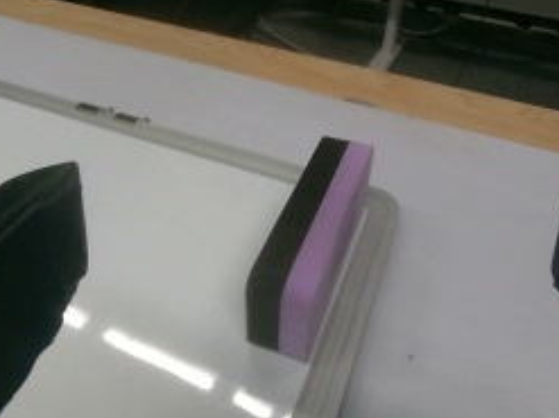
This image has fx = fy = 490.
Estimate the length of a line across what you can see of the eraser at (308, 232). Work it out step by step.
Real size ~ 11.0 cm
Endpoints: (268, 347), (342, 140)
Apparent size = sqrt((342 - 268)**2 + (347 - 140)**2) = 220 px
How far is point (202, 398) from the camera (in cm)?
20.7
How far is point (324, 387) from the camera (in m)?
0.210
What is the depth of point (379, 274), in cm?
25.6
